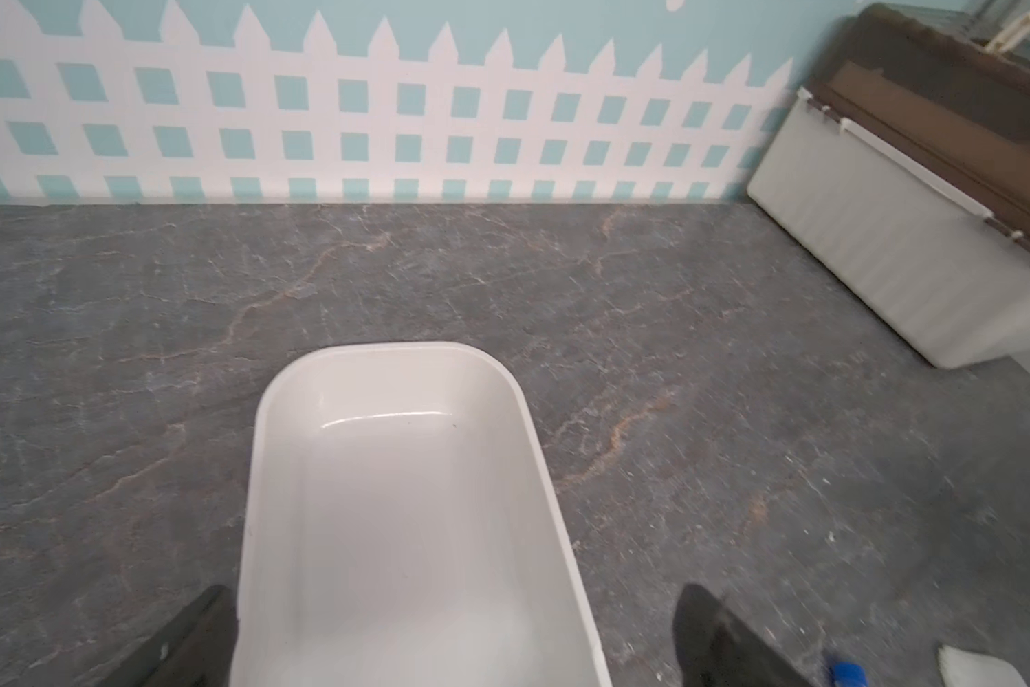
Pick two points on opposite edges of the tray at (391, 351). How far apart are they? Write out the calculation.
Actual size ≈ 16.3 cm
Opposite edges: (240, 559), (575, 559)
Size in the image = 575 − 240 = 335 px
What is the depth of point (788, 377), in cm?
43.9
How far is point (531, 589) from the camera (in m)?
0.27
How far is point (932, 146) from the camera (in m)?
0.45
